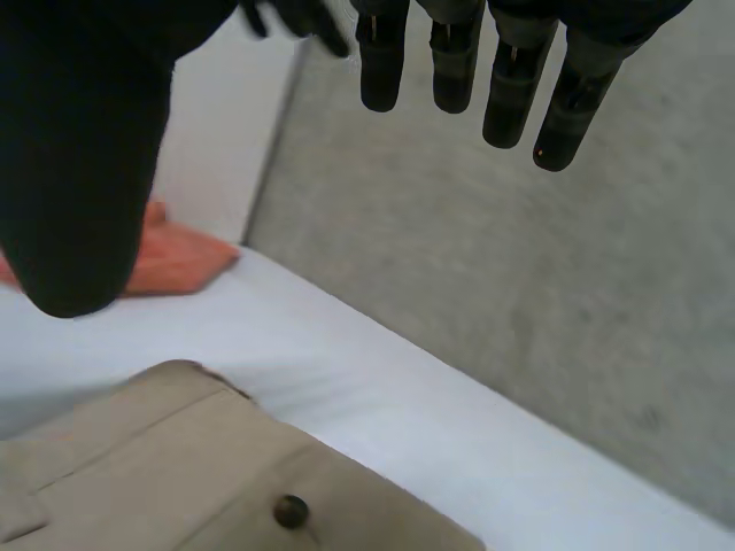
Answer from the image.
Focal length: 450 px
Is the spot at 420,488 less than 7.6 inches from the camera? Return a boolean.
false
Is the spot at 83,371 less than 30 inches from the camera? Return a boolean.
true
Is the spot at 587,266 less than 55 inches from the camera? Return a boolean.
true
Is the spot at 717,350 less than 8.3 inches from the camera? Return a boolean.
false
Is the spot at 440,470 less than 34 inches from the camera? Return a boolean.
true
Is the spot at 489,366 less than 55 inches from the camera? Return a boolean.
true
